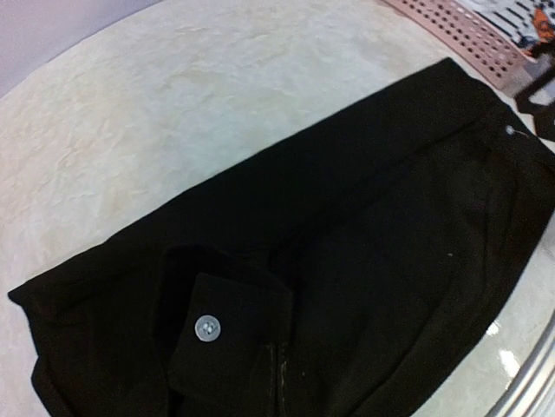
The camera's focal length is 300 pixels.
Query: Could you estimate how far point (80, 138) is from the camera?
Result: Around 28.0 cm.
Query: Which is farther from the spot the photo was taken from, point (179, 112) or point (397, 264)?
Result: Farther: point (179, 112)
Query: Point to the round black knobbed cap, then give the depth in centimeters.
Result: I'd need a view that shows the round black knobbed cap, and this one doesn't.
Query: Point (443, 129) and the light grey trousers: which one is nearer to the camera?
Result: I'd need a view that shows the light grey trousers, and this one doesn't.
Query: Locate the pink perforated basket with one point.
Result: (460, 36)
